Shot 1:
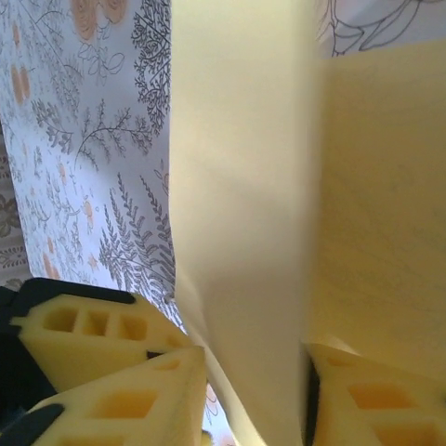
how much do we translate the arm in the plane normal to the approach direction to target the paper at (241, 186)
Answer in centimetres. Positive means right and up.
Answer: -0.3, 4.0
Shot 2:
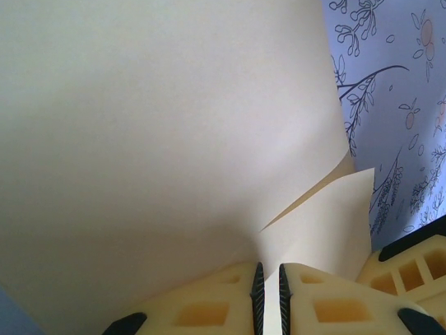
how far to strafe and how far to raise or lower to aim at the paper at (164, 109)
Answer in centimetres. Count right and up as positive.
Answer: -2.4, 5.1
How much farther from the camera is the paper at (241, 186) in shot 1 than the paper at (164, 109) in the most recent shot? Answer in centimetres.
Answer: 2.5
